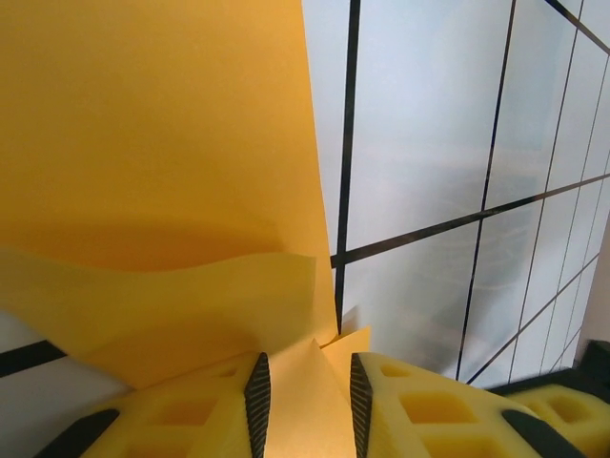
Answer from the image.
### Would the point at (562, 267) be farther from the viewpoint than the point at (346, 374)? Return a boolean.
true

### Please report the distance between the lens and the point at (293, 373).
approx. 10.2 cm

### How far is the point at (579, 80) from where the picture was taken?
approx. 24.4 cm

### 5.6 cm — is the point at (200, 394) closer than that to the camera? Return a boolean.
false

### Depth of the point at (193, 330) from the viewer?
approx. 7.8 cm

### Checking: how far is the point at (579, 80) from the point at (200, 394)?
approx. 29.4 cm

